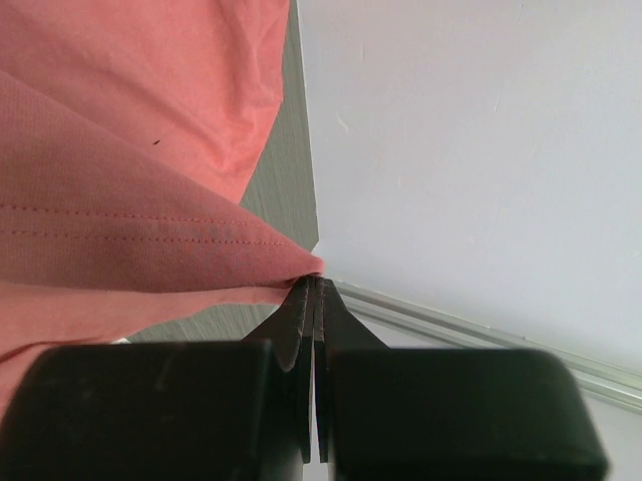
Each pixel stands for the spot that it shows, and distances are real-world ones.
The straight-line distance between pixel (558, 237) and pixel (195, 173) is 32.7 centimetres.
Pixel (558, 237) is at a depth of 36.6 centimetres.
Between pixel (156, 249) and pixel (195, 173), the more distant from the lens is pixel (195, 173).
